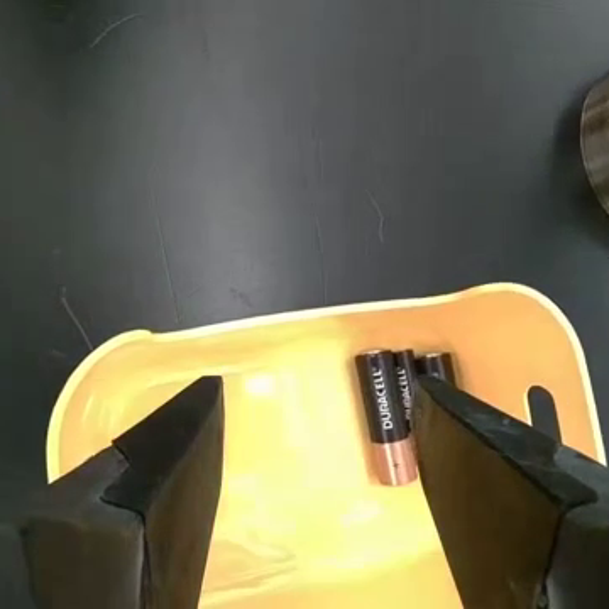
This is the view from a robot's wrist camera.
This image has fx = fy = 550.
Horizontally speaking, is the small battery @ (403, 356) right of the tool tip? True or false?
True.

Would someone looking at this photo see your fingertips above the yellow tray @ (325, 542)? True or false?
True.

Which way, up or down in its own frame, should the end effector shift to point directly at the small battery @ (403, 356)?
Down.

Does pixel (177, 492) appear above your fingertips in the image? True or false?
False.

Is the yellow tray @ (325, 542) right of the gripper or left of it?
Right.

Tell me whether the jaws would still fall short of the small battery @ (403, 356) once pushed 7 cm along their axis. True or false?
True.

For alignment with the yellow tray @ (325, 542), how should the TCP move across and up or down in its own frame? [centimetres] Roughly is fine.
1 cm right, 9 cm down.

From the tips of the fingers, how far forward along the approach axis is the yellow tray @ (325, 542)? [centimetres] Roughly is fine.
Approximately 6 cm.

